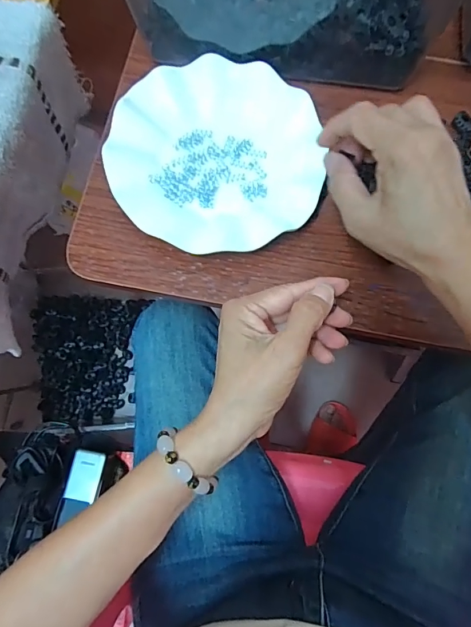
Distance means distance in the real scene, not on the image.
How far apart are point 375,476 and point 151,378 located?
0.906 feet

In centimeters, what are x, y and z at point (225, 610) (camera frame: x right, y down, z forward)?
(-1.0, 27.6, 36.9)

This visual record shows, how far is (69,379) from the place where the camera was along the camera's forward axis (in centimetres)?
81.2

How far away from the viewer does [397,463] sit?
0.446 m

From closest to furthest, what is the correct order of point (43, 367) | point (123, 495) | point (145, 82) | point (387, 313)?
point (123, 495) → point (387, 313) → point (145, 82) → point (43, 367)

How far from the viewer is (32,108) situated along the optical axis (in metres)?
0.454

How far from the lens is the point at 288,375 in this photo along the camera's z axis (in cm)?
25.6

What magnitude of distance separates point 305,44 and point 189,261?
8.42 inches

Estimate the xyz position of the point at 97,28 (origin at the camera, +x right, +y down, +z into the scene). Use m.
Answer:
(-0.176, -0.362, 0.547)

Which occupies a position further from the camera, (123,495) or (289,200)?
(289,200)

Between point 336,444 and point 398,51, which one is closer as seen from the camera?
point 398,51

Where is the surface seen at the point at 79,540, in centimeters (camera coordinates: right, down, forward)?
(-10.0, 14.6, 26.0)

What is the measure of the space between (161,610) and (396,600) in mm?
227

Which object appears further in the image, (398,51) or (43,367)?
(43,367)

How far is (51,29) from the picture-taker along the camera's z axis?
469 mm

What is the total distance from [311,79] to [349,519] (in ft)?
1.497

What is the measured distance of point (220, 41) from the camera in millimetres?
384

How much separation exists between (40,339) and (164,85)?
1.976ft

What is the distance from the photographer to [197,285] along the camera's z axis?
0.351 meters

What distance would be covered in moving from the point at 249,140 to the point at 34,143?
0.843 feet

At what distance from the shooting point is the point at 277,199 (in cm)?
35.9

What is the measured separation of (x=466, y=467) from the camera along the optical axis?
0.421 m

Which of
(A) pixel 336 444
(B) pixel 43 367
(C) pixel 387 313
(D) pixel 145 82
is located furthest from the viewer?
(B) pixel 43 367
